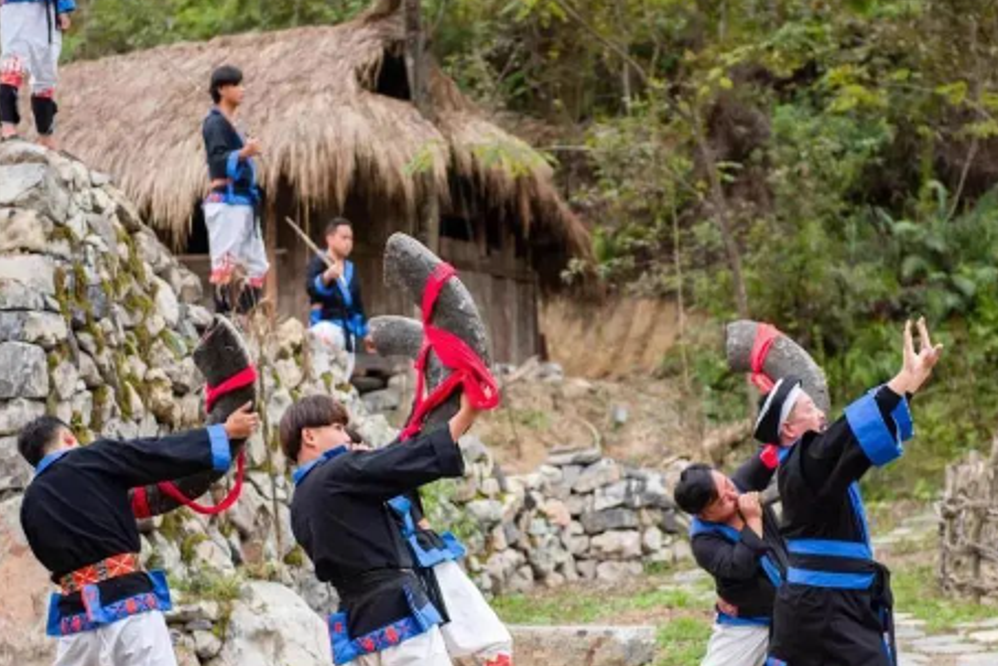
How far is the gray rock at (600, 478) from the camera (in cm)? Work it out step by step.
Edges: (572, 489), (620, 465)
Real size ≈ 45.2 cm
Size in the image = √((620 − 572)² + (489 − 465)²) = 54 px
Focal length ≈ 1540 px
Distance from the camera = focal length × real size ÷ size in the image = 1540 × 45.2 ÷ 54 = 1289.0 cm
